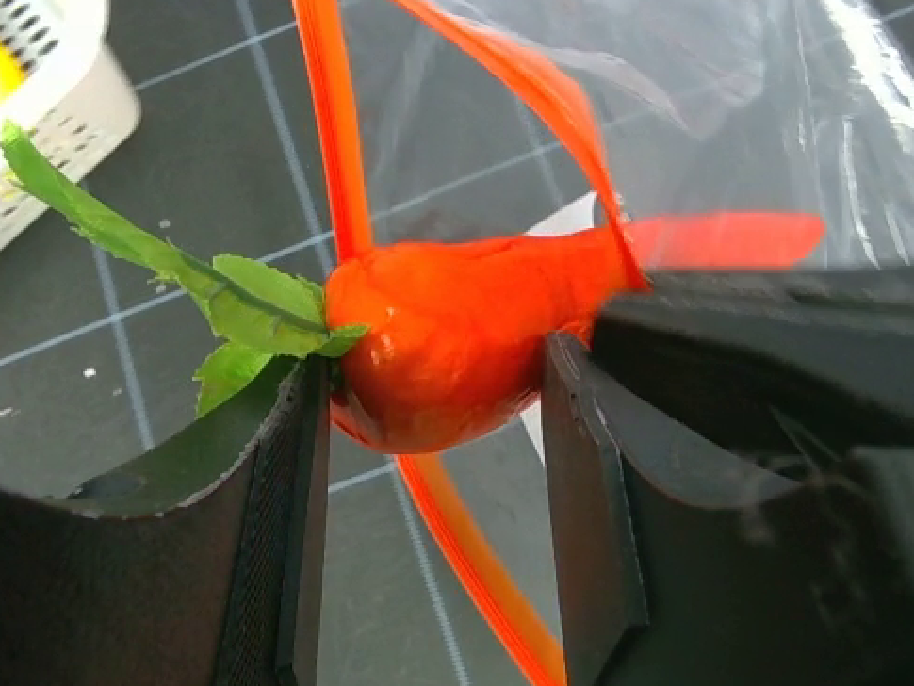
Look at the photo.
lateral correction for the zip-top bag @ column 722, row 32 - Right.
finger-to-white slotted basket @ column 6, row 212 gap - 0.268 meters.
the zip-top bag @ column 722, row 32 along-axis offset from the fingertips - 0.213 meters.
